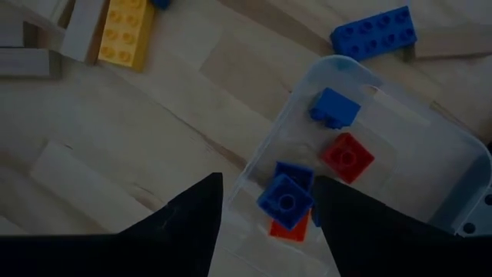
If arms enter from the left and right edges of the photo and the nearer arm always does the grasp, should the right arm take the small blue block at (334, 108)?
yes
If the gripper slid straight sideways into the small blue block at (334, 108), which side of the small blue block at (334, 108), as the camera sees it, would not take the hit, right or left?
right
